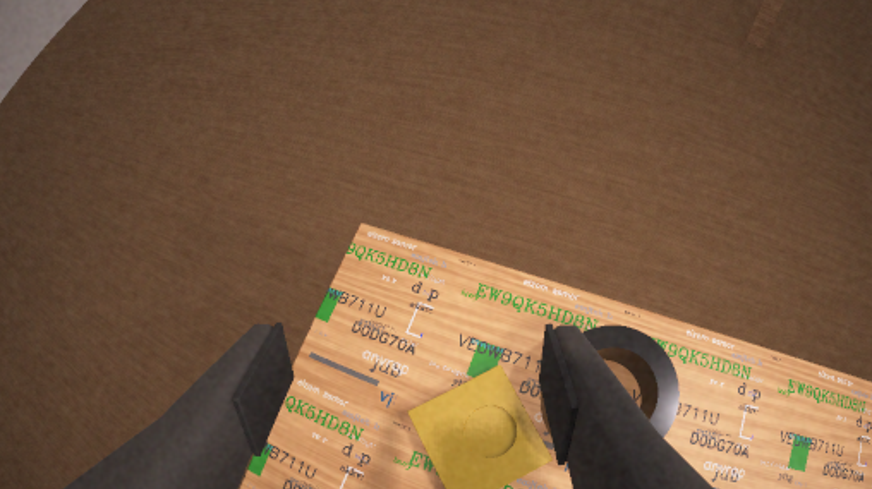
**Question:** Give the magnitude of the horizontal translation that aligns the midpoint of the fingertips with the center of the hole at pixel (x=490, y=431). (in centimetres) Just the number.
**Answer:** 1.6

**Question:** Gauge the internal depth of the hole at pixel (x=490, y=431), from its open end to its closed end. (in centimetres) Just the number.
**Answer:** 0.4

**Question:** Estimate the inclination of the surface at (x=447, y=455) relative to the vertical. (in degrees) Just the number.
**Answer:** 90

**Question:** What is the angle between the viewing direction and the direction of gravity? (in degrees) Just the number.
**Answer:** 27

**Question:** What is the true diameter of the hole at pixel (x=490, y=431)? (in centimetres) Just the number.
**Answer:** 4.6

